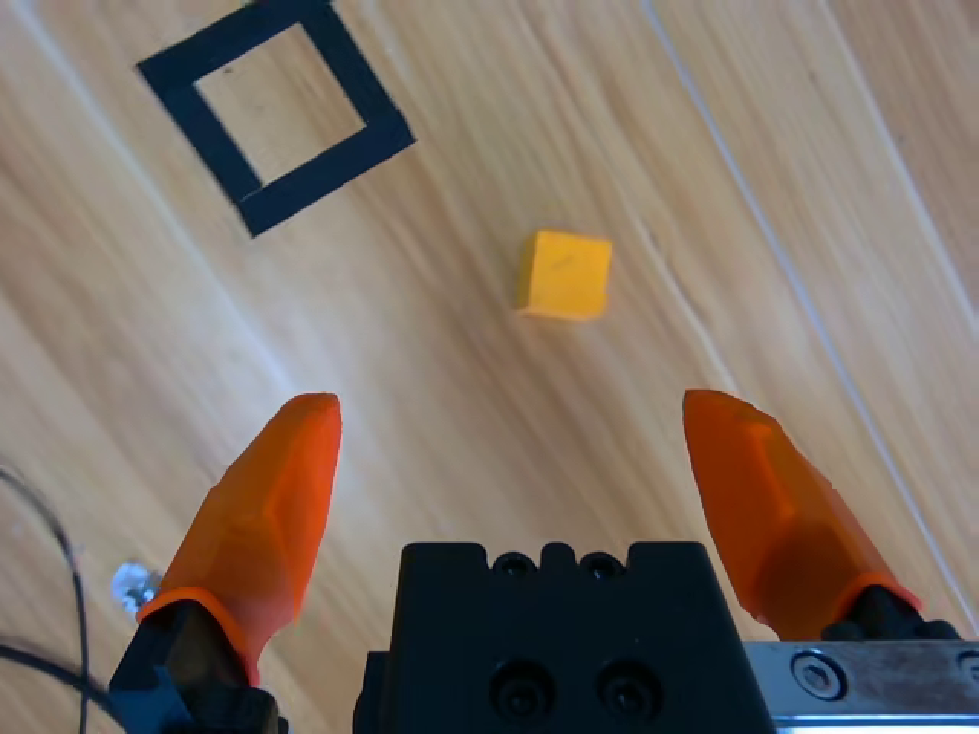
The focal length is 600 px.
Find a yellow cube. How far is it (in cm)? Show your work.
Pixel: (566, 274)
Opposite edges: (558, 318), (569, 233)
Apparent size = sqrt((569 - 558)**2 + (318 - 233)**2) = 86 px
True size ~ 4.3 cm
Depth = focal length * true size / apparent size = 600 * 4.3 / 86 = 30.0 cm
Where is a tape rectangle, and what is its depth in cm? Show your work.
Pixel: (332, 182)
Opposite edges: (198, 153), (358, 50)
Apparent size = sqrt((358 - 198)**2 + (153 - 50)**2) = 190 px
True size ~ 9.9 cm
Depth = focal length * true size / apparent size = 600 * 9.9 / 190 = 31.3 cm
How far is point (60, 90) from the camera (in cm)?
29.5
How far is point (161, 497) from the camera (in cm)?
31.8
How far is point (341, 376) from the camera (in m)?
0.328
